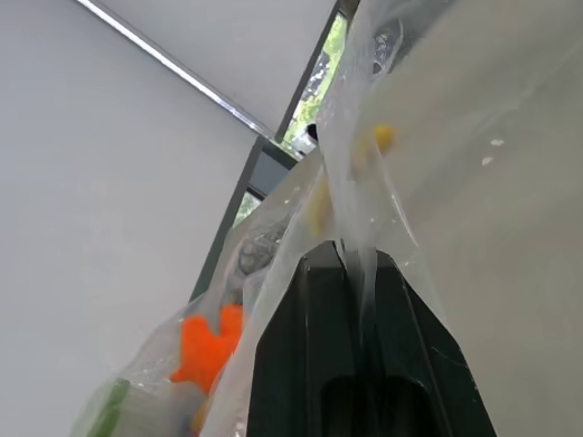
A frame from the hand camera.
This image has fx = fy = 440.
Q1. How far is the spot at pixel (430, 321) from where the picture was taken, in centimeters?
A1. 7.1 cm

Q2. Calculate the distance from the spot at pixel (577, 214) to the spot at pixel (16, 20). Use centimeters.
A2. 110.3 cm

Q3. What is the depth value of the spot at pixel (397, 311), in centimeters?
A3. 7.0 cm

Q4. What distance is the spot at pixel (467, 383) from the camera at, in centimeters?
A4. 6.2 cm

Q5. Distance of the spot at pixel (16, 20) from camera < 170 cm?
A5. yes

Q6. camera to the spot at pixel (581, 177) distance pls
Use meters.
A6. 0.202 m

